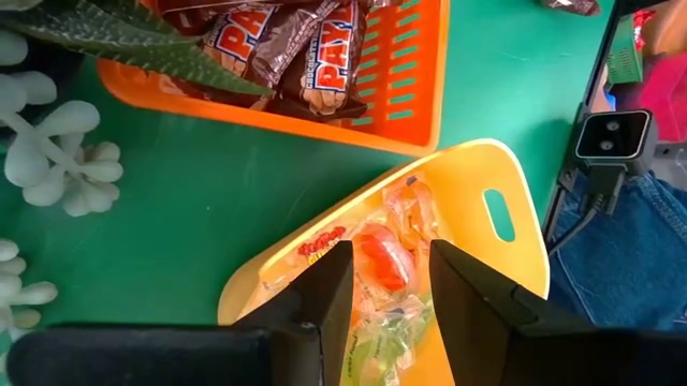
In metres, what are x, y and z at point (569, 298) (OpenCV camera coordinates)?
(0.206, 0.095, 0.319)

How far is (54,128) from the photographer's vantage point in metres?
0.08

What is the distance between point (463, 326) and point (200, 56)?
8.4 cm

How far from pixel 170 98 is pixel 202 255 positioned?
0.08 metres

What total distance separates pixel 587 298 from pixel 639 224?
0.10 m

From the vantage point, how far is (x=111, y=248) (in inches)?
5.26

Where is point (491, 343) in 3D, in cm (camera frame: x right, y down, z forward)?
(2.7, 2.7, 6.4)

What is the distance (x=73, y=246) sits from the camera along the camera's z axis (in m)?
0.13

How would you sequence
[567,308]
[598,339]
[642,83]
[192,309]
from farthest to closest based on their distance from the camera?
1. [642,83]
2. [567,308]
3. [192,309]
4. [598,339]

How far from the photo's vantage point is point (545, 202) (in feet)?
0.94

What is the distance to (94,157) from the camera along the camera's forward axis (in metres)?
0.09

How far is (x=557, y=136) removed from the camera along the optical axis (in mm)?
292

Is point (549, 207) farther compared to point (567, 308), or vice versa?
point (567, 308)

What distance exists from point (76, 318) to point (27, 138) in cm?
8.6

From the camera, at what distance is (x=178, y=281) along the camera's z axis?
0.480 feet

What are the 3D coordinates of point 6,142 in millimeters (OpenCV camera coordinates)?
(-74, -12, 75)

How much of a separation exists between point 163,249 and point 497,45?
0.814 feet

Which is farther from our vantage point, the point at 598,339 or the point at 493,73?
the point at 493,73

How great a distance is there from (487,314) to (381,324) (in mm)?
123

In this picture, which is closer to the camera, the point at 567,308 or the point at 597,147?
the point at 597,147

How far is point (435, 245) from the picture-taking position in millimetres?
100

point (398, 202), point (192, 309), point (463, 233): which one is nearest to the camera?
point (192, 309)

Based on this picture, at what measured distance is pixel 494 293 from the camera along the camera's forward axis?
0.227 feet
